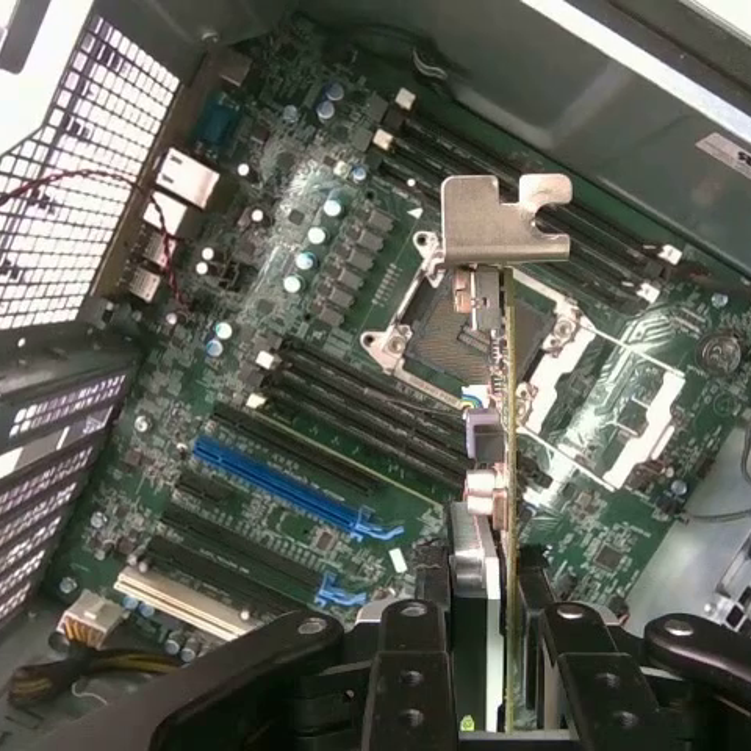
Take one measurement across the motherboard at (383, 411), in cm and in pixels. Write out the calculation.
Actual span ~ 30.4 cm
Endpoints: (129, 263), (644, 564)
Apparent span = sqrt((644 - 129)**2 + (564 - 263)**2) = 597 px
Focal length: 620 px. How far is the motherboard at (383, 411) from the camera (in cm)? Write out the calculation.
Distance from the camera = focal length * actual span / apparent span = 620 * 30.4 / 597 = 31.6 cm
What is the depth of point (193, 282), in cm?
30.0
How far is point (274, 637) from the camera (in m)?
0.099
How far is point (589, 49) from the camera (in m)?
0.155
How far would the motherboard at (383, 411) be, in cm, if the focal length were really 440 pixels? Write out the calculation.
Distance from the camera = focal length * actual span / apparent span = 440 * 30.4 / 597 = 22.4 cm
